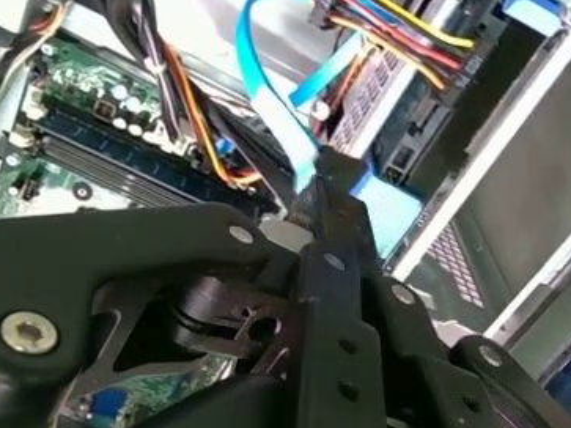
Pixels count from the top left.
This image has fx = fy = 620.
Query: Estimate how far from the lens the spot at pixel (532, 199) is. Report lengths in cm.
Result: 29.4 cm
Query: Please tell me the depth of the spot at pixel (282, 189) as seen from the camera. Report lengths in cm.
Result: 30.4 cm
Query: Give me the range from the camera to the spot at pixel (68, 32). Report lengths in cm.
Result: 34.7 cm
Query: Say the depth of the spot at pixel (383, 320). Report lengths in cm.
Result: 11.6 cm
Query: Is the spot at pixel (438, 175) nearer the camera than the spot at pixel (312, 120), or is it the reverse?
Result: the spot at pixel (438, 175)
Query: I'd like the distance from the camera to the spot at pixel (60, 121). Report lengths in cm.
Result: 34.4 cm
